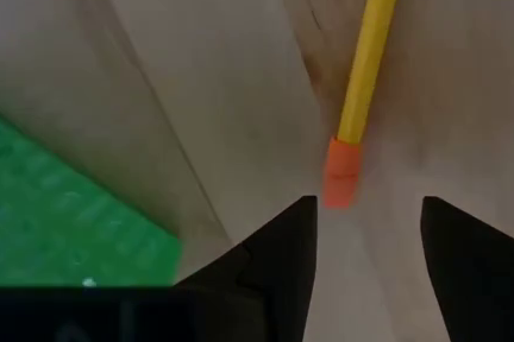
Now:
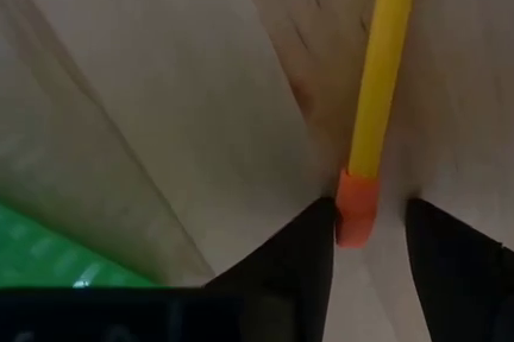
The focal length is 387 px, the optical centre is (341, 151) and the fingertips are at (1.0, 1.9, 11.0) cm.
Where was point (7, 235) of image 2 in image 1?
[39, 183]
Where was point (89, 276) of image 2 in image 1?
[113, 224]
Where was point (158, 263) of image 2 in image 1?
[175, 214]
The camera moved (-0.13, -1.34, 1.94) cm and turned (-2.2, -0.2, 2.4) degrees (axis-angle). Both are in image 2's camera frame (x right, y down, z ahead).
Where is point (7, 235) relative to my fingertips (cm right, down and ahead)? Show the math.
Match in image 1: (39, 183)
Lens distortion: small
Without the rotation = (39, 183) rotated by (2.2, 0.2, -2.4) degrees = (43, 181)
Shift in y = 181 - 235 = -54 px
Pixels from centre = 181 - 151 = 30 px
Depth = (focal length * move down - pixels from centre * move ahead) / shift = (387 * (-1.34) - 30 * 1.94) / (-54) = (-518.58 - 58.2) / (-54) = -576.78 / (-54) = 10.7 cm
Right of the camera ~ -9.4 cm
Down from the camera ~ 2.4 cm
Offset = (right, down, depth) - fingertips = (-9.4, 2.4, 10.7) - (1.0, 1.9, 11.0) = (-10.4, 0.5, -0.3) cm
Between the fingers? no
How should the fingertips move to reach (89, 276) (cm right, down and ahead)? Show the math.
Match in image 1: (113, 224)
Lens distortion: small
Without the rotation = (113, 224) rotated by (2.2, 0.2, -2.4) degrees = (119, 218)
Shift in y = 218 - 276 = -58 px
Pixels from centre = 218 - 151 = 67 px
Depth = (focal length * move down - pixels from centre * move ahead) / shift = (387 * (-1.34) - 67 * 1.94) / (-58) = (-518.58 - 129.98) / (-58) = -648.56 / (-58) = 11.2 cm
Right of the camera = (x - centre x) * depth / focal length = (89 - 341) * 11.2 / 387 = -7.3 cm
Down from the camera = (y - centre y) * depth / focal length = (276 - 151) * 11.2 / 387 = 3.6 cm
Offset = (right, down, depth) - fingertips = (-7.3, 3.6, 11.2) - (1.0, 1.9, 11.0) = (-8.3, 1.7, 0.2) cm
Between the fingers? no
